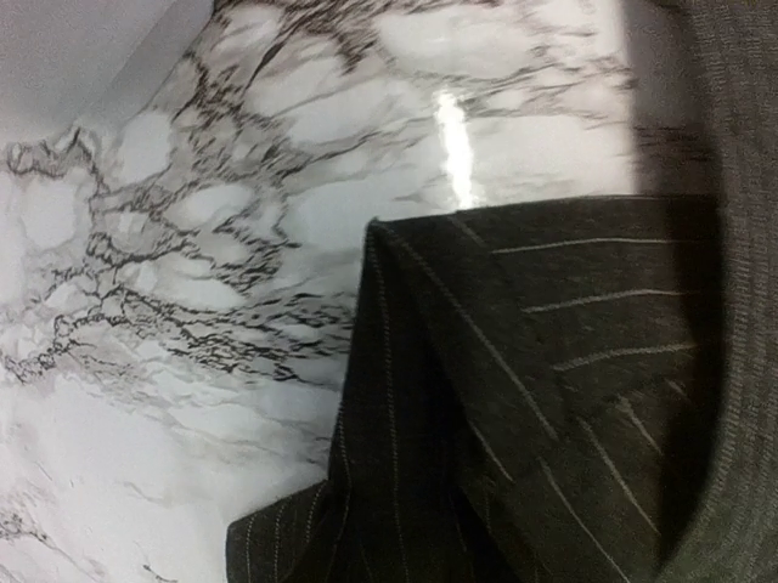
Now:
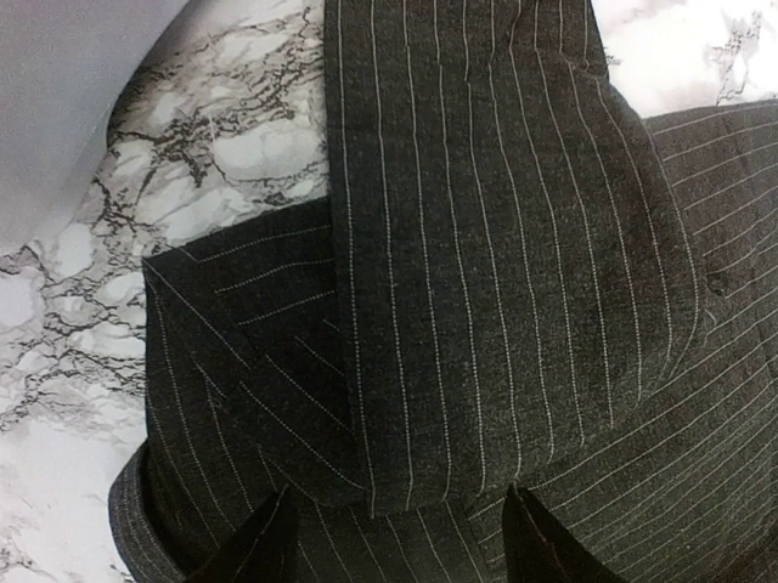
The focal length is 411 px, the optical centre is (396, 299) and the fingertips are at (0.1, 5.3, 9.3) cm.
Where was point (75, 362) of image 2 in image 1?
[125, 306]
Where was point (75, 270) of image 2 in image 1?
[142, 175]
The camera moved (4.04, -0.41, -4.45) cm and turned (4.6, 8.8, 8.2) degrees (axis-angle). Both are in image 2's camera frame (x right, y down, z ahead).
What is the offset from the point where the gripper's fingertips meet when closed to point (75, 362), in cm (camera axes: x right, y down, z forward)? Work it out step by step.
In image 1: (125, 306)
Lens distortion: too large to triangulate
Depth by eye: about 13.1 cm
Right of the camera: about -13.1 cm
Down from the camera: about 2.6 cm
From the fingertips = (right, down, depth) - fingertips = (-13.1, 2.6, 13.1) - (0.1, 5.3, 9.3) = (-13.2, -2.7, 3.8) cm
Between the fingers? no
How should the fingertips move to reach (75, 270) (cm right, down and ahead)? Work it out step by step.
In image 1: (142, 175)
Lens distortion: too large to triangulate
Depth by eye: about 13.0 cm
Right of the camera: about -12.9 cm
Down from the camera: about -1.2 cm
From the fingertips = (right, down, depth) - fingertips = (-12.9, -1.2, 13.0) - (0.1, 5.3, 9.3) = (-13.0, -6.5, 3.7) cm
Between the fingers? no
